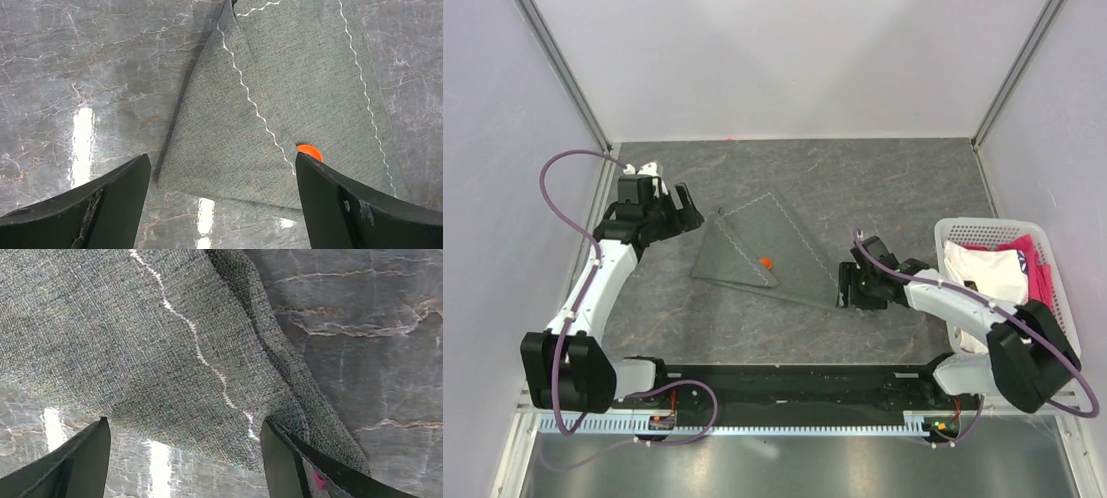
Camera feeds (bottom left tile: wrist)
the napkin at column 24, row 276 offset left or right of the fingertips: left by 6 cm
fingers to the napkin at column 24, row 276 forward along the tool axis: 4 cm
